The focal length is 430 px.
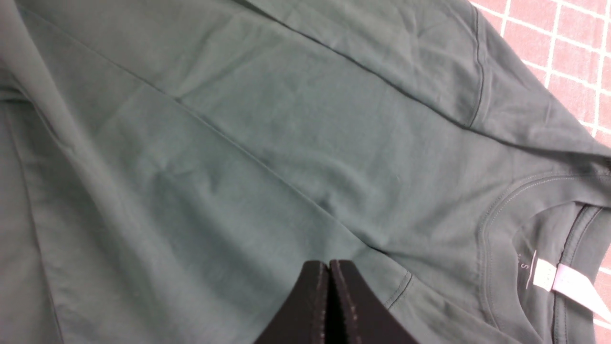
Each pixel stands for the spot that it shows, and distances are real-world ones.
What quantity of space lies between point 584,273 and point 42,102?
1.395 ft

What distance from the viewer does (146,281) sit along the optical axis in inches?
11.36

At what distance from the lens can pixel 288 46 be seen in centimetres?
36.5

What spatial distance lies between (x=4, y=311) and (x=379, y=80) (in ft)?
1.048

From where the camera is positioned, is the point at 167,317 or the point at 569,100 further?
the point at 569,100

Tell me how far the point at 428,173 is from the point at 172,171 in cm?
20.1

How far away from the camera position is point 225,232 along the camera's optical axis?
1.025 ft

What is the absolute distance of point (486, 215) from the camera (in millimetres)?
347

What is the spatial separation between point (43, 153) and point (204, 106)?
120 millimetres

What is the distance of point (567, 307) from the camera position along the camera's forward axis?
33.4cm

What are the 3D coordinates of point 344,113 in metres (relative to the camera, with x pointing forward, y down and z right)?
(0.355, -0.055, 0.024)

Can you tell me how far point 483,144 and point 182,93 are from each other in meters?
0.249

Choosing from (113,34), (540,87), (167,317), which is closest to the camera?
(167,317)

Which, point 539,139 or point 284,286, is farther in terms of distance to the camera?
point 539,139

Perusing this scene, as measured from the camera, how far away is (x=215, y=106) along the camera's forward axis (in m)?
0.341

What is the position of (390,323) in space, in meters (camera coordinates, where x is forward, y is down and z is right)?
(0.083, 0.027, 0.015)

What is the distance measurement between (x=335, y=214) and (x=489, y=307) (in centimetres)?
13.4

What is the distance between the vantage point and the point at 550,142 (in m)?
0.370

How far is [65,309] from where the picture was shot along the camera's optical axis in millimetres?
284

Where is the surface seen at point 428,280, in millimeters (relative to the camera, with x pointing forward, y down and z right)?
(326, 76, 86)

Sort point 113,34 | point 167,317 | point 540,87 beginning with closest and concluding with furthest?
1. point 167,317
2. point 113,34
3. point 540,87

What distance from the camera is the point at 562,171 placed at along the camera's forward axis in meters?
0.366

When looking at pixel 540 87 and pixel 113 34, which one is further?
pixel 540 87
